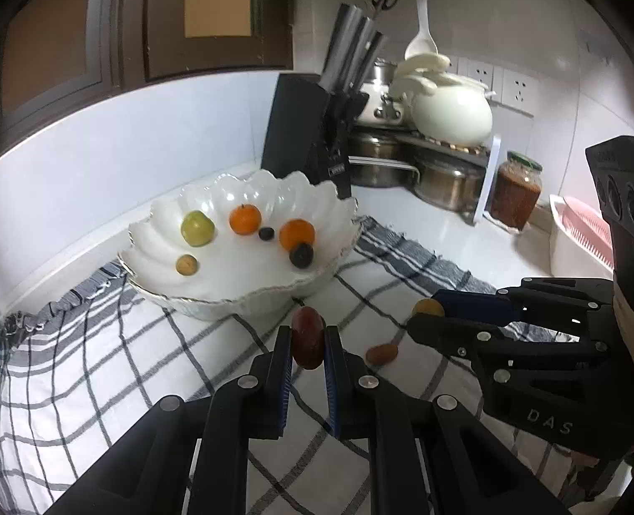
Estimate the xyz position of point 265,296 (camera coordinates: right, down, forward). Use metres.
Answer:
(-0.039, 0.029, 0.186)

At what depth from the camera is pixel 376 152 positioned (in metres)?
0.468

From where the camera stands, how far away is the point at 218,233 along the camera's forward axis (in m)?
0.359

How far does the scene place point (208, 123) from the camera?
0.375 metres

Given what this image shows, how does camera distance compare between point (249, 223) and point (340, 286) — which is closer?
point (340, 286)

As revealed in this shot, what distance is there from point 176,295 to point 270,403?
0.224 metres

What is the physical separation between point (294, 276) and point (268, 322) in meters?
0.063

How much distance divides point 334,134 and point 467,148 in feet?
0.792

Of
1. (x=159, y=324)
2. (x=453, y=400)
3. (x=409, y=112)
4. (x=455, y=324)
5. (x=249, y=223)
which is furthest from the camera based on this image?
(x=409, y=112)

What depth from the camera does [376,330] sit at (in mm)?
238

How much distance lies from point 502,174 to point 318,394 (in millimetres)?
494

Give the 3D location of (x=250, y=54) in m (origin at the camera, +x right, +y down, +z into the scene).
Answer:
(-0.138, -0.444, 0.413)

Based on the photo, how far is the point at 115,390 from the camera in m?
0.163

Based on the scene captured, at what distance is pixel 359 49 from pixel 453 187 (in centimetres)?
29.5

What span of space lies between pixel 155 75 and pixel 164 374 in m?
0.465

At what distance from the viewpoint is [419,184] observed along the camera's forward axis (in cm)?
47.6

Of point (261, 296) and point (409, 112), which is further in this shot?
point (409, 112)

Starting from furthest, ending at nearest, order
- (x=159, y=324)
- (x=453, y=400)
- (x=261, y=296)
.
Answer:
(x=159, y=324) > (x=261, y=296) > (x=453, y=400)

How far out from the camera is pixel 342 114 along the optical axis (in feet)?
1.039

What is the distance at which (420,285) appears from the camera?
288mm

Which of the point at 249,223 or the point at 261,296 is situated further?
the point at 249,223

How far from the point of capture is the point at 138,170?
315mm

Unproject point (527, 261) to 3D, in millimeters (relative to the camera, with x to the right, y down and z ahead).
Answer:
(364, 3, 333)
